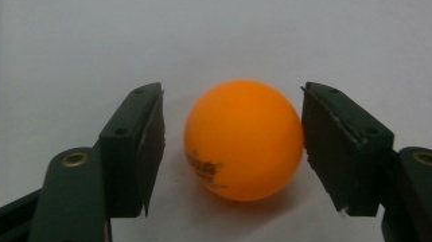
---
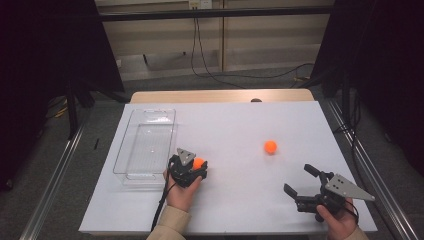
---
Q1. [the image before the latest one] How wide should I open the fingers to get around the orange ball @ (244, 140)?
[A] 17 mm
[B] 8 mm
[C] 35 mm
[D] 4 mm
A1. C

